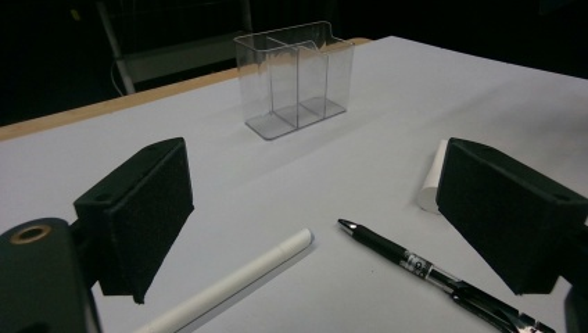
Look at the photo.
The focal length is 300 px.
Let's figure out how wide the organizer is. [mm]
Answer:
131 millimeters
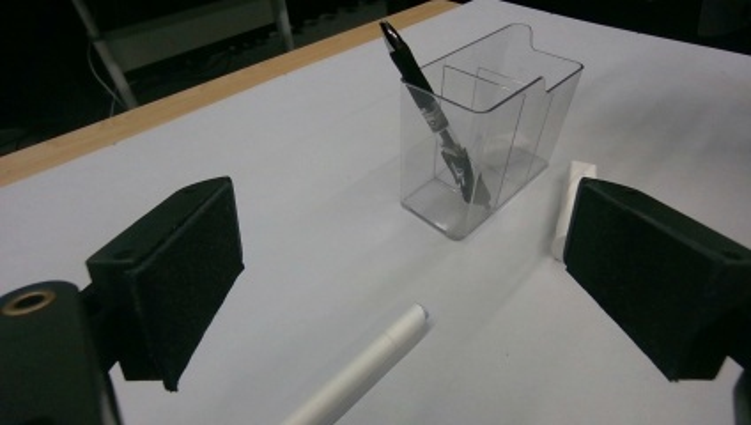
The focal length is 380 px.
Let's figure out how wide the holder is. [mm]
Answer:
149 millimeters
